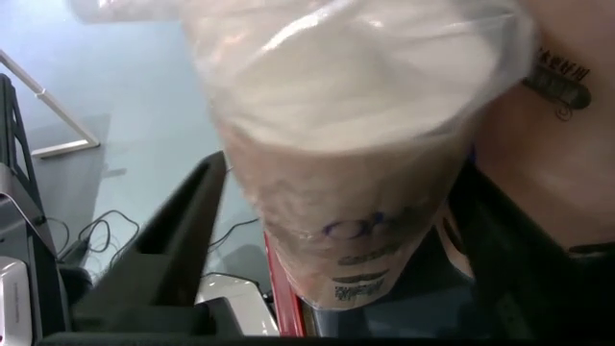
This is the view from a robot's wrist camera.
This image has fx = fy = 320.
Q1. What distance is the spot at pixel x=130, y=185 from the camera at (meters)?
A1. 1.428 m

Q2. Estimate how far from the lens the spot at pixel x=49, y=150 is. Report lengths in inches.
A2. 62.4 in

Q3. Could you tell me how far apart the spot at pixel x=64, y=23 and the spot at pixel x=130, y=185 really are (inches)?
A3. 63.4 in

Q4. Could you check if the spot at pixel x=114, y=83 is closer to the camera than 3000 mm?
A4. yes

